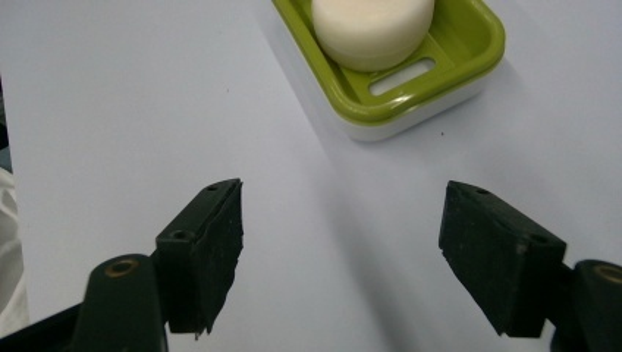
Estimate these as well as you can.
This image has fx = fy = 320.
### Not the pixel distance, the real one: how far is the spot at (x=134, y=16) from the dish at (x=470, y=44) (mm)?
247mm

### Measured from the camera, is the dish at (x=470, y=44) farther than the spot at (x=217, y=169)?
no

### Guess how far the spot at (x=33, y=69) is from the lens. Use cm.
25cm

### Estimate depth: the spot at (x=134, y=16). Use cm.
25cm

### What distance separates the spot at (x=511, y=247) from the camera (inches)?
3in

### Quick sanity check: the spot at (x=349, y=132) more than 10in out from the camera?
no

